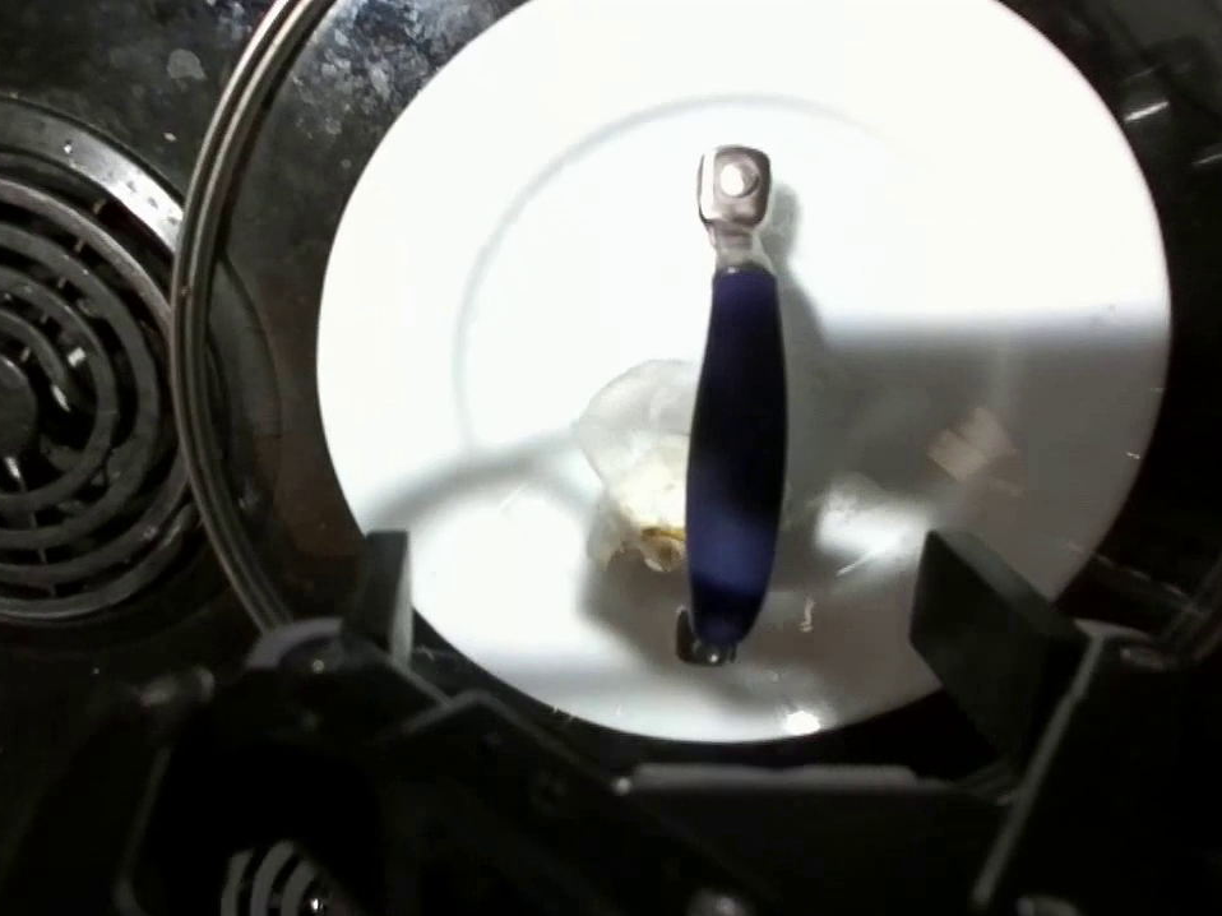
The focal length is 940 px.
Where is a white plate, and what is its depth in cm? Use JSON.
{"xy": [967, 244], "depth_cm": 24.5}
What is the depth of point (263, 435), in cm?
29.8
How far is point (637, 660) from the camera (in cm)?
29.5
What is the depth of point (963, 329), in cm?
25.2
